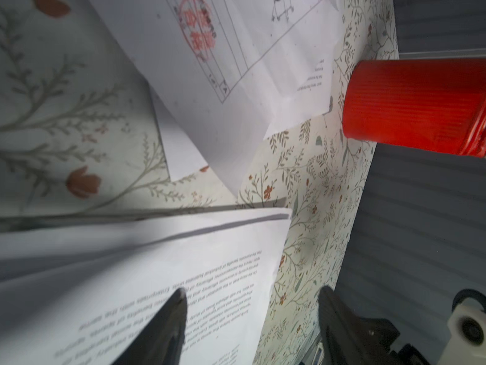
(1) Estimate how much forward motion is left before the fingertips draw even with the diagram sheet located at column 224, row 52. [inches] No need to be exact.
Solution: 3
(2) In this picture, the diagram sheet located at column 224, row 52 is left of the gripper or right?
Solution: left
